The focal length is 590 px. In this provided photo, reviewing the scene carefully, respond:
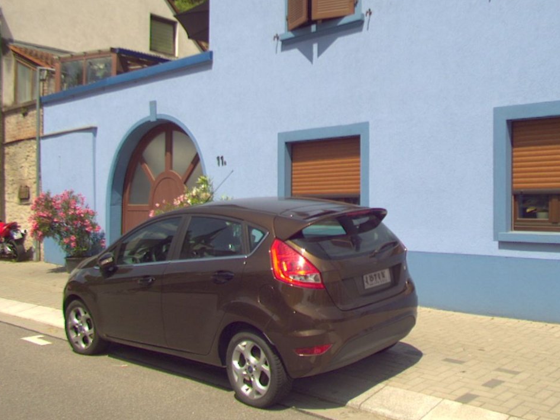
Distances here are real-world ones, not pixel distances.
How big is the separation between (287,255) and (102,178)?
385 inches

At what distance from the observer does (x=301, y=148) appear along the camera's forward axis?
9.11 meters

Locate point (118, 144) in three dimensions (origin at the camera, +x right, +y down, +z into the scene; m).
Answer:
(-3.33, -1.34, 12.69)

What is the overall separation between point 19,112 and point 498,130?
538 inches

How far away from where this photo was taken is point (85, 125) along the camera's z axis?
539 inches

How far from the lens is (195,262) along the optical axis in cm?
485

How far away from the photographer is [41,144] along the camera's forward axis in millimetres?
15097

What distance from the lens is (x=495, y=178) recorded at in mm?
6678

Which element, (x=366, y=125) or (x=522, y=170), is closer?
(x=522, y=170)

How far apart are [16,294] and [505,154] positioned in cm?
805

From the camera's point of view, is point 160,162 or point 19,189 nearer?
point 160,162

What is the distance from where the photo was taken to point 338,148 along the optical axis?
858 centimetres

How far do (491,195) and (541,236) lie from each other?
0.75 m

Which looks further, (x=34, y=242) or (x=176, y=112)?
(x=34, y=242)

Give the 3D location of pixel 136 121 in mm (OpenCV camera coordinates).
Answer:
(-2866, -1752, 12214)

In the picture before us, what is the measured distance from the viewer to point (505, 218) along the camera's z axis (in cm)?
657

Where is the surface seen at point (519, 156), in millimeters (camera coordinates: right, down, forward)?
(2773, -609, 6603)

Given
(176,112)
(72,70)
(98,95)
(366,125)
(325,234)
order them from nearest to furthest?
(325,234) → (366,125) → (176,112) → (98,95) → (72,70)

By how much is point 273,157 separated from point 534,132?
4109 millimetres

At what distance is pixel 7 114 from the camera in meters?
16.9

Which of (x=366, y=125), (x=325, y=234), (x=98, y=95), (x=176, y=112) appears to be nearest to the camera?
(x=325, y=234)

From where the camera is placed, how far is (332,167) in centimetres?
871

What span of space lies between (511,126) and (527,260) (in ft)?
4.96
